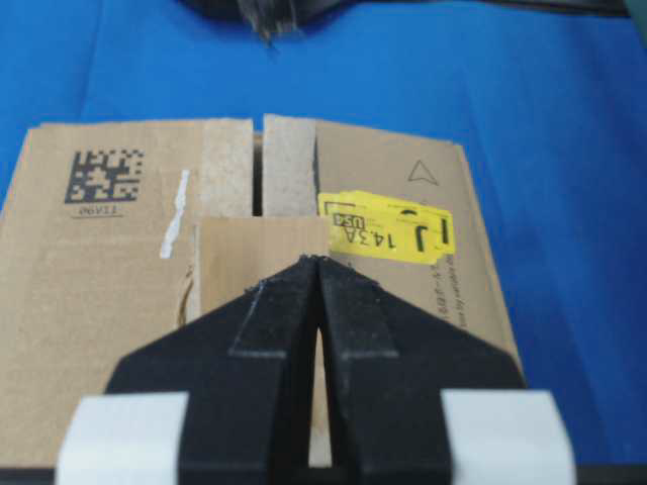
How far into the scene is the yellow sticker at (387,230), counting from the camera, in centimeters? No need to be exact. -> 29
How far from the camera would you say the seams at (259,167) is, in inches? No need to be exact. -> 12
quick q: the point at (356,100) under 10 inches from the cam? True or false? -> False
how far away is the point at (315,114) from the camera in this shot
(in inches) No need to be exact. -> 20
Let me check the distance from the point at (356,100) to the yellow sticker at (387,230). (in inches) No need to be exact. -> 10
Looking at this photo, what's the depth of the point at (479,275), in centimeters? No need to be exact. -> 29
